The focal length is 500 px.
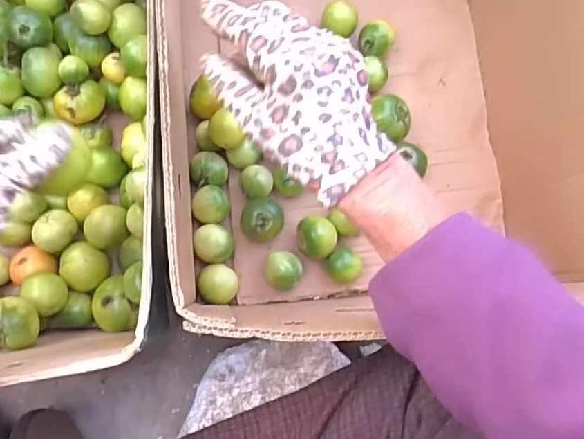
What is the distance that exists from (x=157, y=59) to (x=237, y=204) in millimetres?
216

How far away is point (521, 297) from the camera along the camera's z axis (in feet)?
0.896

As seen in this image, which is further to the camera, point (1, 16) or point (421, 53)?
point (421, 53)

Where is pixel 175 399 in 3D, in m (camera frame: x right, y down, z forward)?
(-0.118, 0.182, 0.503)

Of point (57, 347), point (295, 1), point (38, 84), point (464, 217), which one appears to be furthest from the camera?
point (295, 1)

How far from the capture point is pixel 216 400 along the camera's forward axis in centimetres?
45.0

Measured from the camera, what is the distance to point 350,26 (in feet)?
1.779

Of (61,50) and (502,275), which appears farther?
(61,50)

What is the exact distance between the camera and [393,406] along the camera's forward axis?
14.81 inches

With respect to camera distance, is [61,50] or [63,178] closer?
[63,178]

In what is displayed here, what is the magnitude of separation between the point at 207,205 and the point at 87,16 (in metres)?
0.204

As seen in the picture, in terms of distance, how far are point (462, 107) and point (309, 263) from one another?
249mm

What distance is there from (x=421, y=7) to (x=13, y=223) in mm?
492

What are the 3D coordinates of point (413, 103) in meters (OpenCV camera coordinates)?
(0.137, -0.131, 0.578)

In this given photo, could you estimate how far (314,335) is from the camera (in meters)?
0.314

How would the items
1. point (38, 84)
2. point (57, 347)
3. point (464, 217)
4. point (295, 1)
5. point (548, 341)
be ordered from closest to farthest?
point (548, 341)
point (464, 217)
point (57, 347)
point (38, 84)
point (295, 1)

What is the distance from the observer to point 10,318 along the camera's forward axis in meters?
0.392

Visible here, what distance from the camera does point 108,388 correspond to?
0.497m

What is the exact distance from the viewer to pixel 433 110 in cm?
57.6

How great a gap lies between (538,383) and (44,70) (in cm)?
46.6

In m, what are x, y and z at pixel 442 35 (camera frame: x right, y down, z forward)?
(0.172, -0.210, 0.587)

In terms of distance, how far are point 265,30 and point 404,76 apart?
337mm

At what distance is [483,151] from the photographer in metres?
0.571
